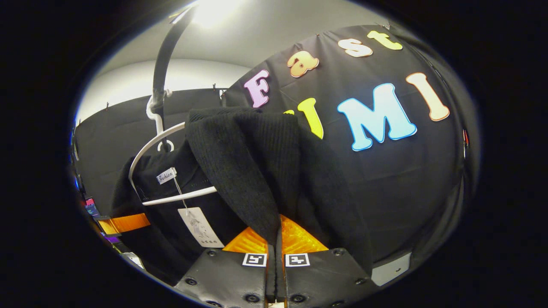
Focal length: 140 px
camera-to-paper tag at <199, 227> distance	15.6 centimeters.
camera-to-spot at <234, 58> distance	183.4 centimeters.
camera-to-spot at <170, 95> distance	13.3 centimeters.
